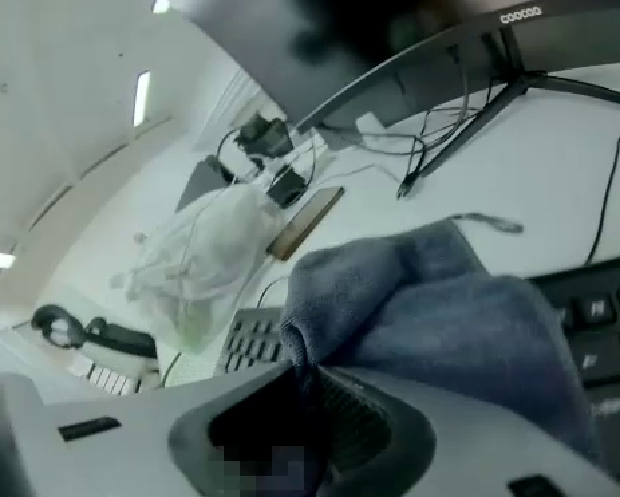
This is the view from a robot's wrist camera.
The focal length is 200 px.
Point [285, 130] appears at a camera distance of 135.9 centimetres.
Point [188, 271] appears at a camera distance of 26.1 centimetres.
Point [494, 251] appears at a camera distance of 10.3 centimetres.
